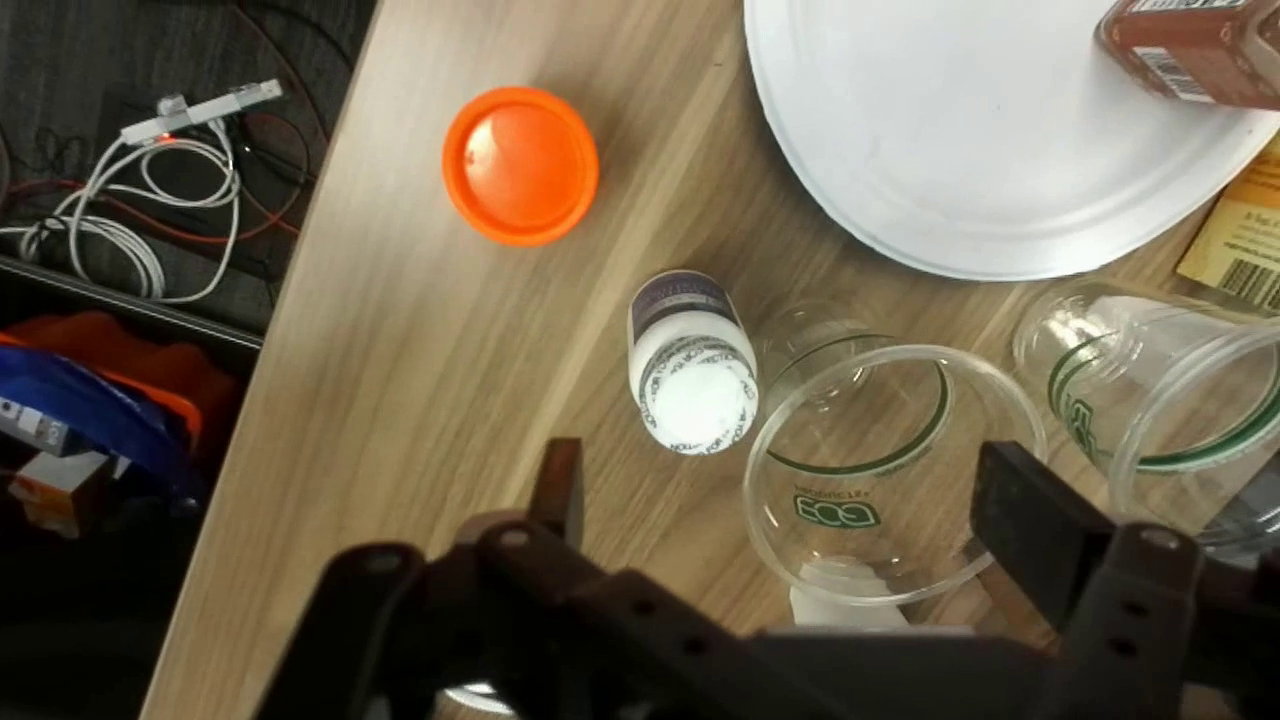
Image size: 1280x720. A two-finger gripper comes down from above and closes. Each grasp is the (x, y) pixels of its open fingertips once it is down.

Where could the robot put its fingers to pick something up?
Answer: [[446, 85], [606, 221]]

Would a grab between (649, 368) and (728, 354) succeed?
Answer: No

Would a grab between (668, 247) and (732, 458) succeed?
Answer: Yes

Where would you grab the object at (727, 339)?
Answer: [[601, 379], [777, 343]]

